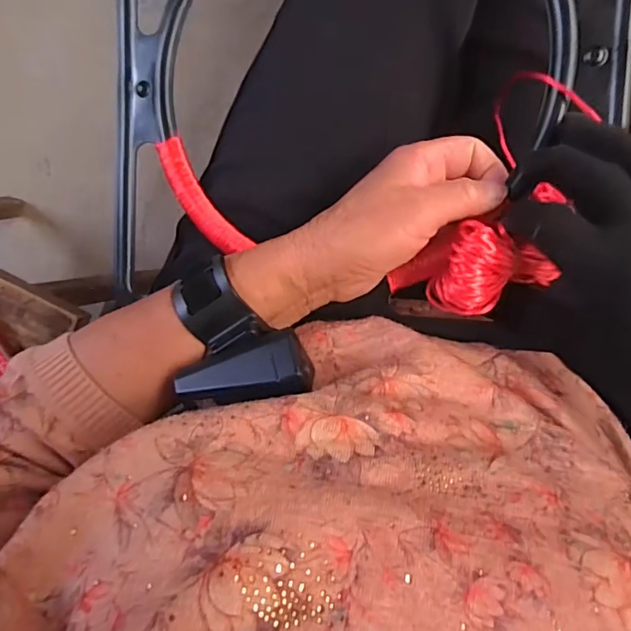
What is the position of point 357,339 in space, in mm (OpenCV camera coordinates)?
(24, 14, 295)

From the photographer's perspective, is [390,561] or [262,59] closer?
[390,561]

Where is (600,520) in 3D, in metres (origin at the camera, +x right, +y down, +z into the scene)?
(0.120, 0.086, 0.216)

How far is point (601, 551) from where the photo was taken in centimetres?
20.2

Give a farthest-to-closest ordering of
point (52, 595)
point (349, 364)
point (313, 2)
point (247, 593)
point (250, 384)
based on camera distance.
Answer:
point (313, 2) > point (349, 364) > point (250, 384) > point (52, 595) > point (247, 593)

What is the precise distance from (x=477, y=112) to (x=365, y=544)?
32.9 cm

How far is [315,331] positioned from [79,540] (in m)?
0.16

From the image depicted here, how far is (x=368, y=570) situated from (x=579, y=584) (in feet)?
0.26

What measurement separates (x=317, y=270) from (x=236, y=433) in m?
0.10

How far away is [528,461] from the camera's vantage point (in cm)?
23.8

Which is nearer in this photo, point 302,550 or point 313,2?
point 302,550

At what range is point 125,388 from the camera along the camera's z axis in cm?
28.6

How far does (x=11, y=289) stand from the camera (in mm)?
608

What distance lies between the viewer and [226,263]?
11.15 inches

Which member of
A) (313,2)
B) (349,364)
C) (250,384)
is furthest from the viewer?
(313,2)

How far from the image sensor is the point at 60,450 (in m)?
0.28

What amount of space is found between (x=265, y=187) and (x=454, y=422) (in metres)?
0.21

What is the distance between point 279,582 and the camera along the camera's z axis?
182mm

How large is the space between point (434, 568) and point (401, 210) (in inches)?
6.51

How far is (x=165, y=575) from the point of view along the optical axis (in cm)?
18.7

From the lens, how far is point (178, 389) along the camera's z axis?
269 mm

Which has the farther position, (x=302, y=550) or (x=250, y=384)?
(x=250, y=384)

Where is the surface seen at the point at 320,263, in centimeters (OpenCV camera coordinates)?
(0.3, -2.8, 27.4)
